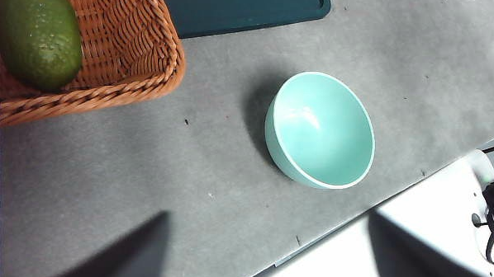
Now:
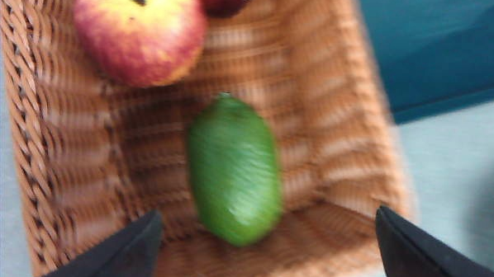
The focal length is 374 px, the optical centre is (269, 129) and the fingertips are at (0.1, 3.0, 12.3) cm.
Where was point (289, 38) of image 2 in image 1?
out of view
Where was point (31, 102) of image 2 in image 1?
out of view
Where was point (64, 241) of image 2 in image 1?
out of view
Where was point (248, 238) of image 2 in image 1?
[52, 74]
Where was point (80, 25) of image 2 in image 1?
out of view
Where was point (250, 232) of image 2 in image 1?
[53, 69]
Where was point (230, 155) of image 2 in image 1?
[32, 7]
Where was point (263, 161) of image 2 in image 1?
[64, 18]
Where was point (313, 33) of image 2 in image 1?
out of view
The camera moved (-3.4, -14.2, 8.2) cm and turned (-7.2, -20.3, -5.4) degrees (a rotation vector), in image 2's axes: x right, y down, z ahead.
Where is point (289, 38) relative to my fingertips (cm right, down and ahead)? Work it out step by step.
In image 1: out of view, so can't triangulate
Depth ≈ 27.4 cm
Right of the camera = (x - centre x) * depth / focal length = (289 - 269) * 27.4 / 374 = 1.5 cm
Down from the camera = (y - centre y) * depth / focal length = (38 - 129) * 27.4 / 374 = -6.7 cm
Offset = (right, down, depth) - fingertips = (1.5, -6.7, 27.4) - (0.1, 3.0, 12.3) = (1.4, -9.7, 15.1) cm
Between the fingers? no
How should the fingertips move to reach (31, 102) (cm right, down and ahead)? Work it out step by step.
In image 1: out of view, so can't triangulate
Depth ≈ 18.8 cm
Right of the camera = (x - centre x) * depth / focal length = (31 - 269) * 18.8 / 374 = -12.0 cm
Down from the camera = (y - centre y) * depth / focal length = (102 - 129) * 18.8 / 374 = -1.4 cm
Offset = (right, down, depth) - fingertips = (-12.0, -1.4, 18.8) - (0.1, 3.0, 12.3) = (-12.1, -4.4, 6.5) cm
Between the fingers? no
